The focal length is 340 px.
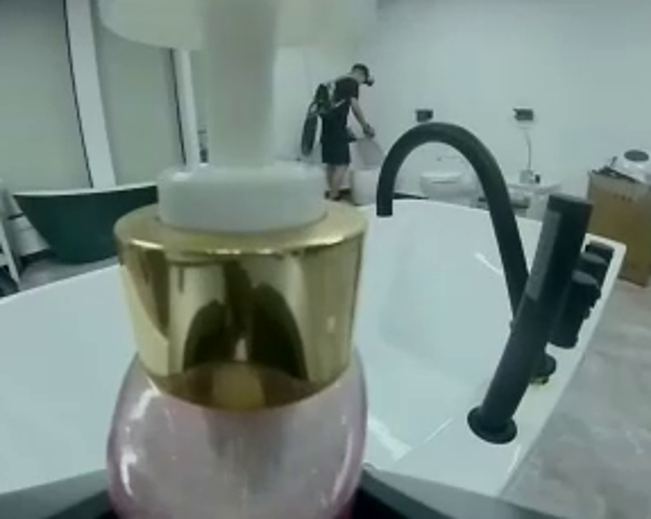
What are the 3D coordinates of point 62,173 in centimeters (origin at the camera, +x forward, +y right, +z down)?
(278.5, -256.1, -93.9)

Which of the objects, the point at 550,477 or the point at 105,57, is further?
the point at 105,57

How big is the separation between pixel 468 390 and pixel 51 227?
2.996m

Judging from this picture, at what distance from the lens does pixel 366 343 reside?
115.2cm

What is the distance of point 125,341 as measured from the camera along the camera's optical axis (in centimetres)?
65.3

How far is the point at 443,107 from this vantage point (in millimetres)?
3726

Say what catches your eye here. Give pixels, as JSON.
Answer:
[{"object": "gold collar", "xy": [239, 302]}, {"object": "bottle", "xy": [230, 472]}]

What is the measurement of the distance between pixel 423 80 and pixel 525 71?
3.841ft

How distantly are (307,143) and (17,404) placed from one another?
13.257ft

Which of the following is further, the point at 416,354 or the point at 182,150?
the point at 182,150

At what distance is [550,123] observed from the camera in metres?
2.943

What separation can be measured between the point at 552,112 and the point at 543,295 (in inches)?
141.77

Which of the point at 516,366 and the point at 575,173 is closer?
the point at 516,366

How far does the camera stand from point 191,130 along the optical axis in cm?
345.7

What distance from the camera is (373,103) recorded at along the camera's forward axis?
4423mm

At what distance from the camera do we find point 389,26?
153.40 inches

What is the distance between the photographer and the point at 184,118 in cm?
341.6

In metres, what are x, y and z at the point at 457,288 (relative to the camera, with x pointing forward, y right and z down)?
(1.076, 0.417, 0.087)
